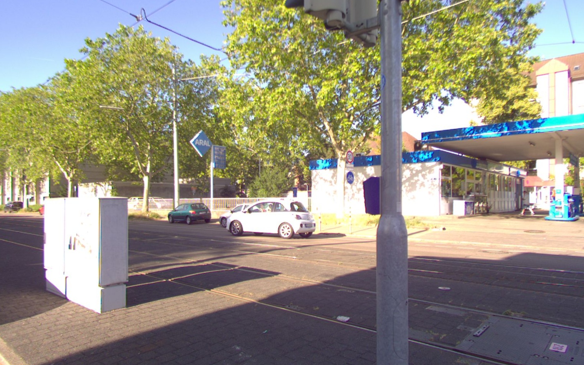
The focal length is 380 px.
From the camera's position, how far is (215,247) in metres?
11.2

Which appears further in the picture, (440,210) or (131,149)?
(131,149)

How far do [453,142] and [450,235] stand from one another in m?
8.75

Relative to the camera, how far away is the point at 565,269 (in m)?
7.45

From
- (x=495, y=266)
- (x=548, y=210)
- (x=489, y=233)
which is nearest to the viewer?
(x=495, y=266)

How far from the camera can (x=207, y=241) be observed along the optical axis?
13.2 metres

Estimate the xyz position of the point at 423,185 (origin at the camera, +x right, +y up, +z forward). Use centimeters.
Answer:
(801, -19, 2338)

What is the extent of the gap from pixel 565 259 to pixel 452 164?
16317 mm

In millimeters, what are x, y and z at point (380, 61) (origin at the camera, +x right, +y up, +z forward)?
(435, 578, 1920)

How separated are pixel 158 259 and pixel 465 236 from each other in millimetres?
12126

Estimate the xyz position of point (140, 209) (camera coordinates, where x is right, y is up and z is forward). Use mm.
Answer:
(-15071, -2658, 38141)

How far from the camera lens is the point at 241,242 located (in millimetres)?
12550

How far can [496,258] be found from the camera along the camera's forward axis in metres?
9.02

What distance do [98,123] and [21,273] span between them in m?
24.9

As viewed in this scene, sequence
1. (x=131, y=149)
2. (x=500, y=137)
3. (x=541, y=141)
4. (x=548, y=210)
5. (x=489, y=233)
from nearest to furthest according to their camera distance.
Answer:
(x=489, y=233) < (x=500, y=137) < (x=541, y=141) < (x=131, y=149) < (x=548, y=210)

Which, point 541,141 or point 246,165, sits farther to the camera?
point 246,165

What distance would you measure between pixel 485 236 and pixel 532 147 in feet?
47.3

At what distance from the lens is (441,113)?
20.7 m

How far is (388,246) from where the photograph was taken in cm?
1204

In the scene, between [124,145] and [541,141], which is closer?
[541,141]

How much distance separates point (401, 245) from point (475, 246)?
2.36 meters

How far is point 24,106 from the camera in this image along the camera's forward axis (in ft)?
128

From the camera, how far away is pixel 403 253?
9775 millimetres
